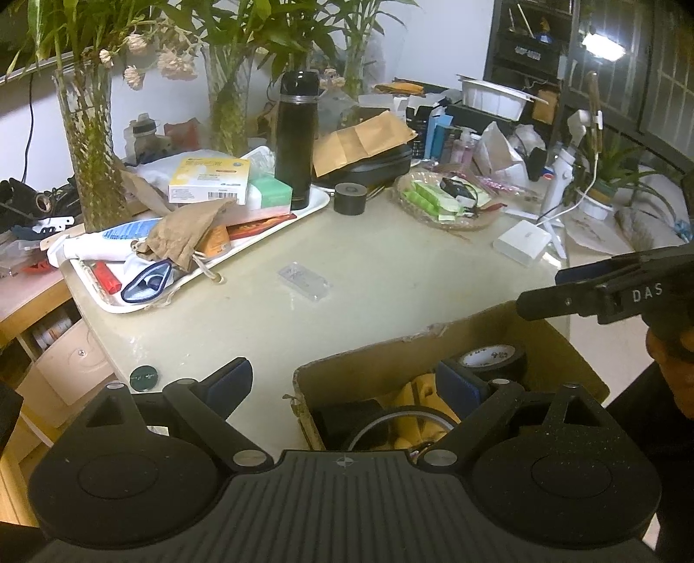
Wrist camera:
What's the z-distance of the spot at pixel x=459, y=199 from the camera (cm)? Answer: 58.2 cm or so.
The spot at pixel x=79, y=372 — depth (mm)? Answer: 544 mm from the camera.
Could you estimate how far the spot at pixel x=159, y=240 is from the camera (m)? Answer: It's about 0.325 m away.
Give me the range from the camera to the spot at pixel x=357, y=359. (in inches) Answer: Estimated at 8.9 in.
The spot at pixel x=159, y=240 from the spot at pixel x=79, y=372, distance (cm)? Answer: Somewhere around 52.5 cm.
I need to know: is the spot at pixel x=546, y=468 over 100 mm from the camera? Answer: no
